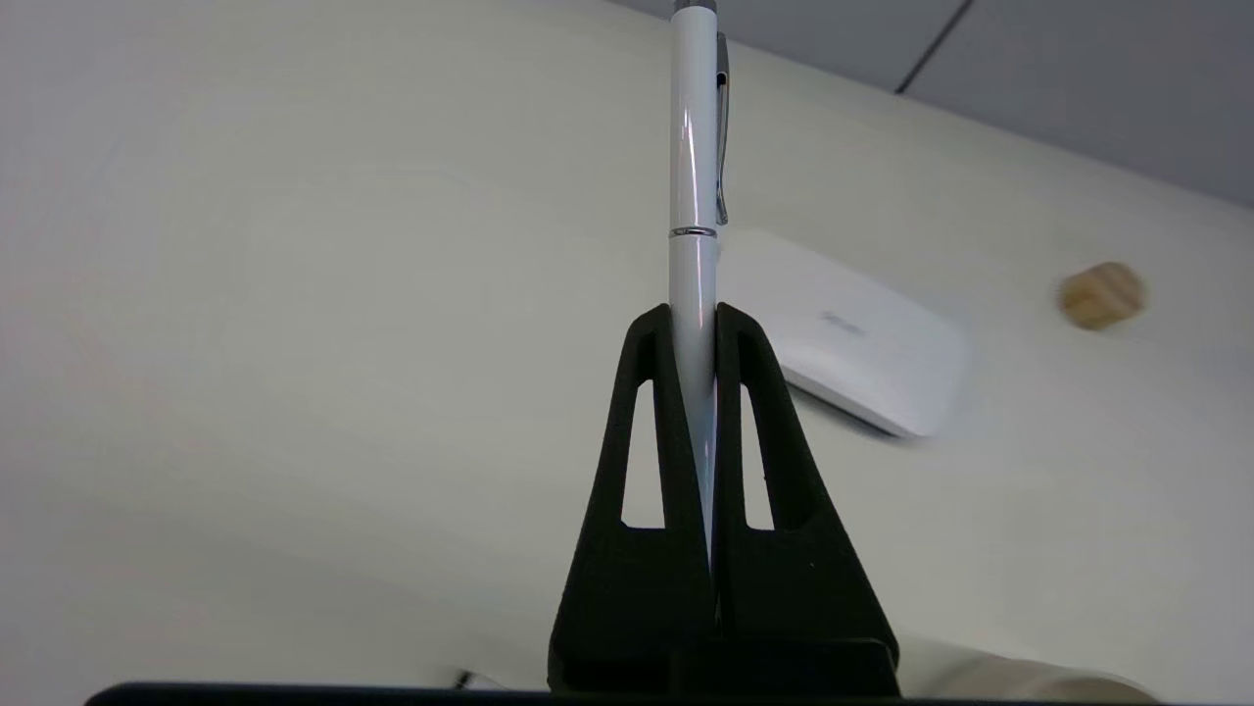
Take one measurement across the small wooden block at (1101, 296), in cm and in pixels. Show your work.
Actual span ≈ 3.3 cm
Opposite edges: (1090, 268), (1113, 324)
Span in the image = √((1113 − 1090)² + (324 − 268)²) = 61 px
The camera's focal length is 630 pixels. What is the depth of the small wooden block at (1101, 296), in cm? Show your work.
Distance from the camera = focal length × actual span / span in the image = 630 × 3.3 / 61 = 34.1 cm
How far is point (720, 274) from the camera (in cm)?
32.2
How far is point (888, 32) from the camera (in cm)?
35.8
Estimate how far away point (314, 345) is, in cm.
30.5
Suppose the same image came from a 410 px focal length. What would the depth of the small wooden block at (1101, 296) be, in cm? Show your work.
Distance from the camera = focal length × actual span / span in the image = 410 × 3.3 / 61 = 22.2 cm
